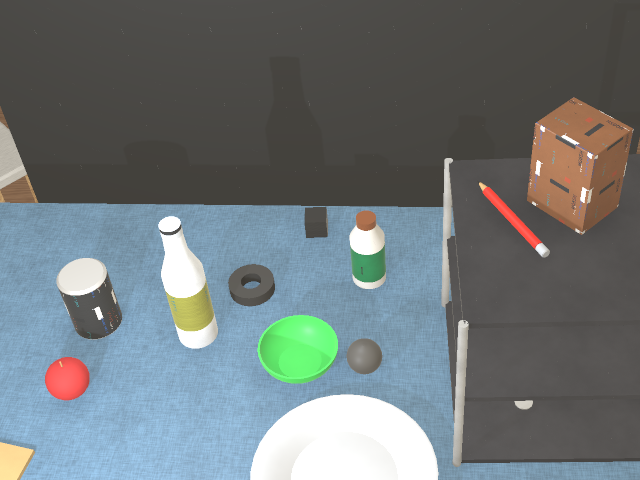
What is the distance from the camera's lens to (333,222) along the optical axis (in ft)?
5.200

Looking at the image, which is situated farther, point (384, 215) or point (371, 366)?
point (384, 215)

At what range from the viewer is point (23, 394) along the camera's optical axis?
1.384 metres

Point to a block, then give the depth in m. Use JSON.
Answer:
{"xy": [316, 222], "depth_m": 1.538}

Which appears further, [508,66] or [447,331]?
[508,66]

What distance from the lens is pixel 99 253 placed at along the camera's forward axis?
5.171ft

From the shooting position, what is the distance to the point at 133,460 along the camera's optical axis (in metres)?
1.291

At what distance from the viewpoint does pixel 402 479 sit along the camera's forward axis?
48.52 inches

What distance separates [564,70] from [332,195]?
49.5 cm

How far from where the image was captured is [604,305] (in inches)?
41.29

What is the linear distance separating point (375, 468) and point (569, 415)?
272 mm

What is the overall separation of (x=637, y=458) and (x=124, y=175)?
3.521 ft

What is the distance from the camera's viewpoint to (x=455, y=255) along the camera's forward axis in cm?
130.9

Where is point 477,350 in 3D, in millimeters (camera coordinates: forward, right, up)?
(1192, 197, -139)

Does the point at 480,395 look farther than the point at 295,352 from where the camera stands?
No

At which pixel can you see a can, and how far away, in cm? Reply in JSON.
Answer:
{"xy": [89, 298], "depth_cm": 137.8}

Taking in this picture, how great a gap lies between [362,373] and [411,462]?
0.506 feet

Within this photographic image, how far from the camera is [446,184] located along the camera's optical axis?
126.1cm

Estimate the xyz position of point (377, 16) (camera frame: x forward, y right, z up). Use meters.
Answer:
(1.528, 0.092, 0.359)
